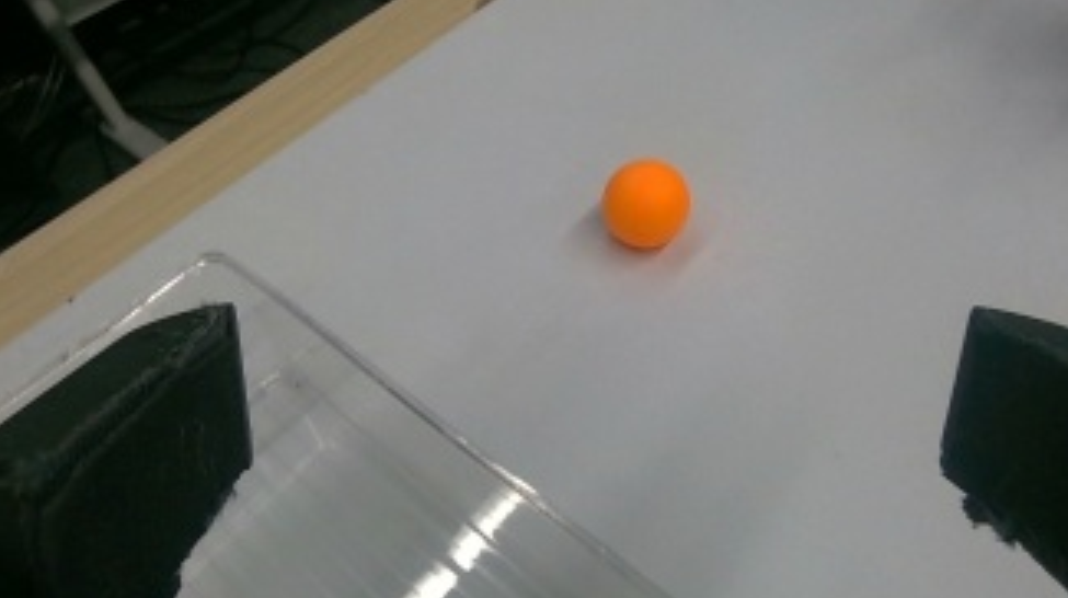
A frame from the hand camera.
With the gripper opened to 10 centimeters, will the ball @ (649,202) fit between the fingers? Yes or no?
yes

